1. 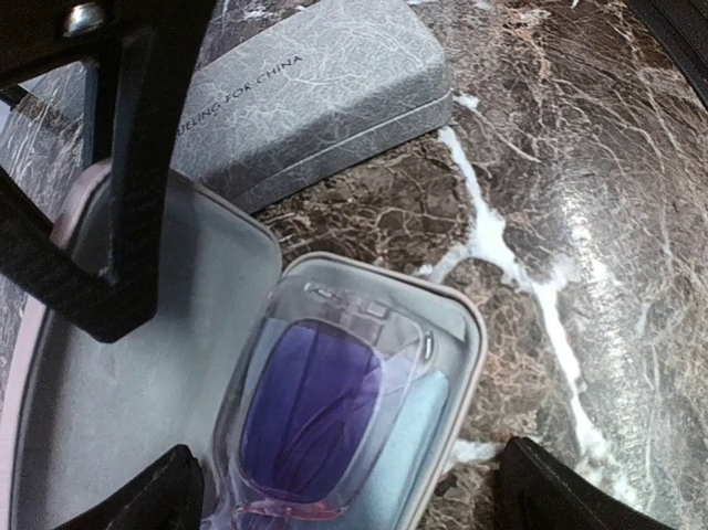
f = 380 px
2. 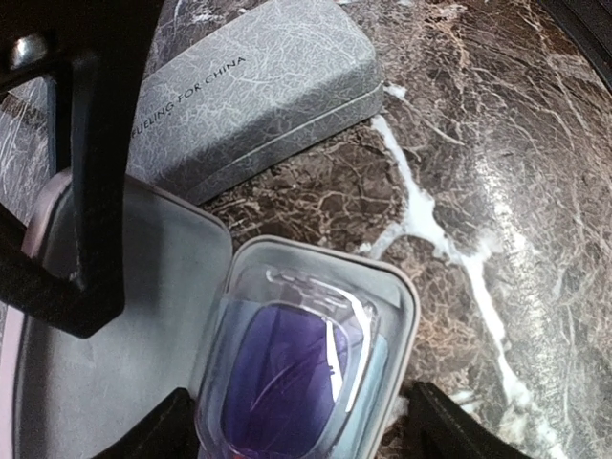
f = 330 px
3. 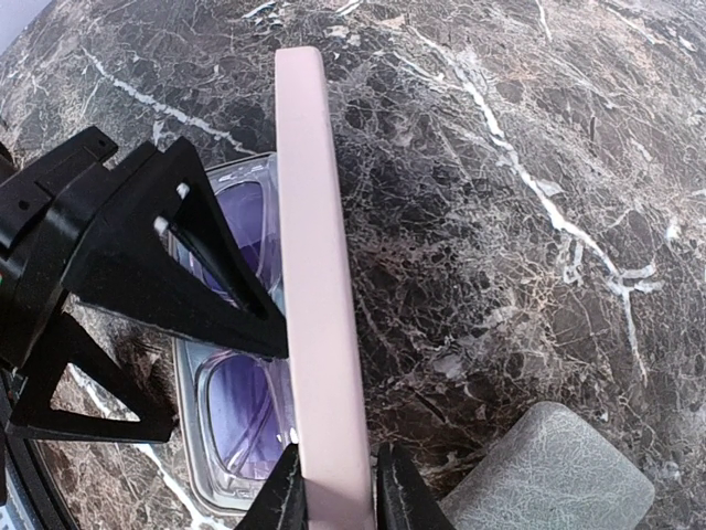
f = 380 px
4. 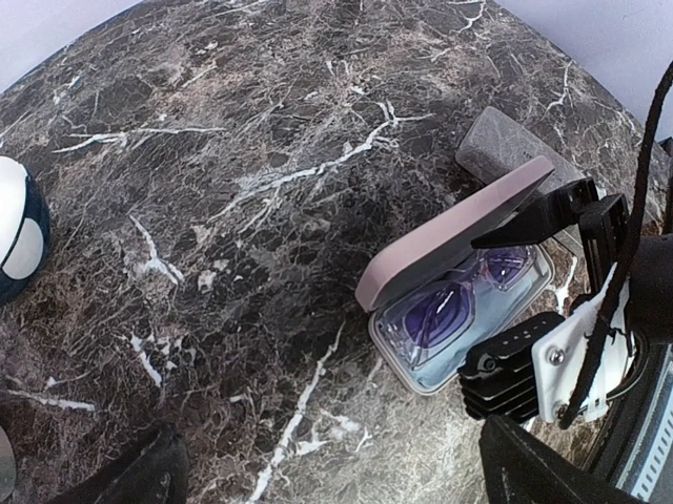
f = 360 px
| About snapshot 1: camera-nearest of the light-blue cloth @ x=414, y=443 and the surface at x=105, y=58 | the surface at x=105, y=58 |
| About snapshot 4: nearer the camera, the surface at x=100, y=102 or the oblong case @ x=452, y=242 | the oblong case @ x=452, y=242 |
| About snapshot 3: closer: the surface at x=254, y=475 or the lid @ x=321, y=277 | the lid @ x=321, y=277 |
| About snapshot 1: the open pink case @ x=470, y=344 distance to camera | 106 mm |
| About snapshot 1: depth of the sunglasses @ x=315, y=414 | 102 mm |
